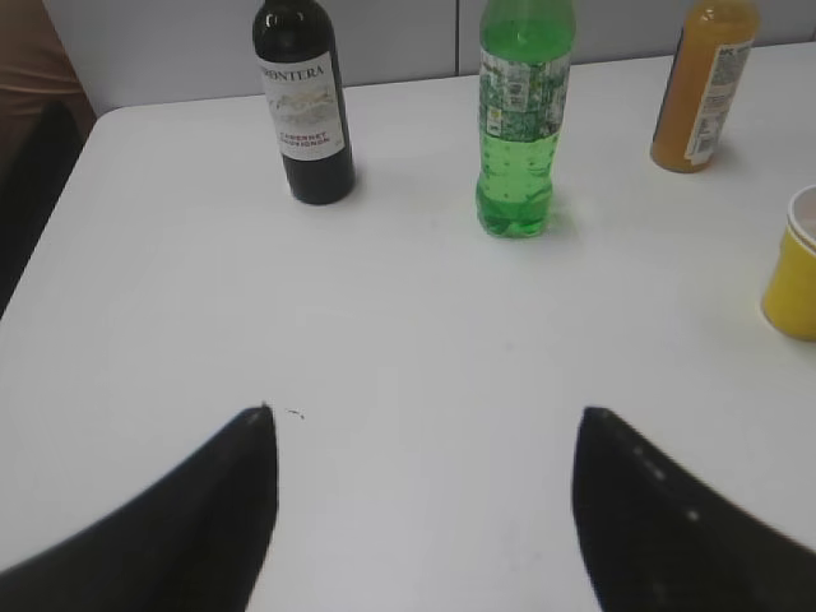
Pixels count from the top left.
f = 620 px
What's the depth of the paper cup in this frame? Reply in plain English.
The distance from the camera to the paper cup is 0.402 metres.
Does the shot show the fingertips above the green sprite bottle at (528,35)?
No.
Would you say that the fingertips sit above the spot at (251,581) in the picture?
Yes.
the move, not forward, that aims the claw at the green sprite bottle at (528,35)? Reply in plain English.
The gripper is lined up with the green sprite bottle once it moves 0.064 metres to the right and 0.082 metres up.
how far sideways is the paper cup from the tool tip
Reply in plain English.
The sideways correction needed to align the end effector with the paper cup is 0.236 metres to the right.
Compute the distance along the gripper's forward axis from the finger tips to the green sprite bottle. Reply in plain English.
Looking down the gripper's axis, the fingertips are behind the green sprite bottle by 0.293 metres.
